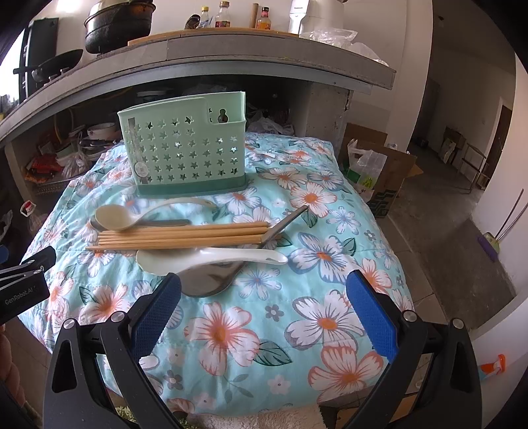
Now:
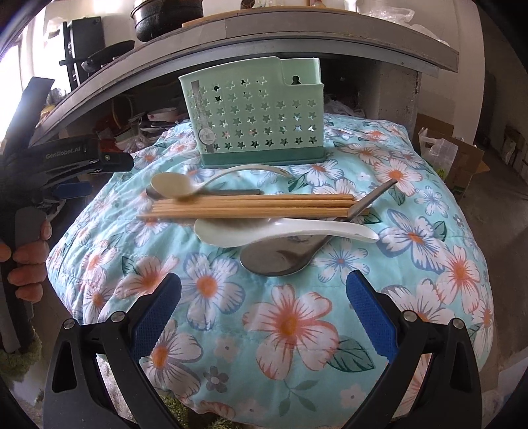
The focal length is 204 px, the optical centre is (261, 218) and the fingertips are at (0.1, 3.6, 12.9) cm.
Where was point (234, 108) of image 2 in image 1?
[165, 145]
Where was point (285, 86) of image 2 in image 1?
[210, 125]
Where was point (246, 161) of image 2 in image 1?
[176, 191]
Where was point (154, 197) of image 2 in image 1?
[98, 229]
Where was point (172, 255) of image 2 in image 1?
[121, 284]
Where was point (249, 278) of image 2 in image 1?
[185, 299]
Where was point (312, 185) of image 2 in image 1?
[233, 214]
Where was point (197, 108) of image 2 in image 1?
[132, 143]
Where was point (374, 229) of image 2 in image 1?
[284, 252]
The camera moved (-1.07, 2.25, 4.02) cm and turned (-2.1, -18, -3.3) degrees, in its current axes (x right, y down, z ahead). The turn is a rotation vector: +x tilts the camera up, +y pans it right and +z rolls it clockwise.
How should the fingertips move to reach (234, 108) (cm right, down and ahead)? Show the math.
Match in image 1: (165, 145)
Lens distortion: too large to triangulate
Estimated depth ≈ 22.2 cm
Right of the camera ≈ -3.3 cm
Down from the camera ≈ -13.5 cm
Offset = (right, down, depth) − fingertips = (-3.3, -13.5, 22.2) − (0.1, 3.6, 12.9) = (-3.4, -17.1, 9.3) cm
Between the fingers? no
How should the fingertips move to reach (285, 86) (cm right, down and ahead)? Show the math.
Match in image 1: (210, 125)
Lens distortion: too large to triangulate
Estimated depth ≈ 19.6 cm
Right of the camera ≈ 2.7 cm
Down from the camera ≈ -15.0 cm
Offset = (right, down, depth) − fingertips = (2.7, -15.0, 19.6) − (0.1, 3.6, 12.9) = (2.6, -18.6, 6.7) cm
Between the fingers? no
